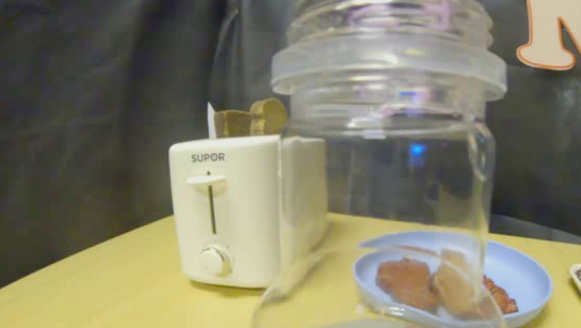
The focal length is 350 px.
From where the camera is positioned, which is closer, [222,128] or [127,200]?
[222,128]

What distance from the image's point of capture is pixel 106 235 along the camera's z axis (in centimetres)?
65.3

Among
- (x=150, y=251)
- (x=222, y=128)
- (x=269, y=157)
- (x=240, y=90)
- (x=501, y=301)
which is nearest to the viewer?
(x=501, y=301)

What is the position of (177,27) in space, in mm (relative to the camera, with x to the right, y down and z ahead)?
(-314, -431, 828)

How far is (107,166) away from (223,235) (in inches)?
18.81

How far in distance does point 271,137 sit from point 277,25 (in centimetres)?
68.1

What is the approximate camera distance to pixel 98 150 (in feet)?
2.151

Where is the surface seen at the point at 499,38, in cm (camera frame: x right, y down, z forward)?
(38.0, -32.2, 57.8)

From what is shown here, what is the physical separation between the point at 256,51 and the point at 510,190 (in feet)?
2.418

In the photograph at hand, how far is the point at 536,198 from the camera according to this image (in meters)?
0.548

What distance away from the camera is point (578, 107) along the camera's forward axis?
0.491m

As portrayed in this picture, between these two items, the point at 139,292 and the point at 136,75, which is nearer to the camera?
the point at 139,292

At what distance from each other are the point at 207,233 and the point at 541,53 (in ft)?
2.203

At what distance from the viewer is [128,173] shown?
0.715 metres

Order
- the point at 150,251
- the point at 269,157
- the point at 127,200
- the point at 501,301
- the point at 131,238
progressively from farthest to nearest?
the point at 127,200 > the point at 131,238 > the point at 150,251 > the point at 269,157 > the point at 501,301

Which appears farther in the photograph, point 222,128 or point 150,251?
point 150,251

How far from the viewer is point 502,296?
228 mm

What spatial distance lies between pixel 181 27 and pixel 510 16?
2.488ft

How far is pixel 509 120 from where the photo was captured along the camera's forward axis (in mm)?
578

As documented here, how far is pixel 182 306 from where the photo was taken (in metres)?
0.308

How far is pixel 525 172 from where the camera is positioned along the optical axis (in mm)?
562

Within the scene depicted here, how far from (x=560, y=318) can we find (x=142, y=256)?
522mm

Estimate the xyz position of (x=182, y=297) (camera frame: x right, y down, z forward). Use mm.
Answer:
(-118, 146, 326)
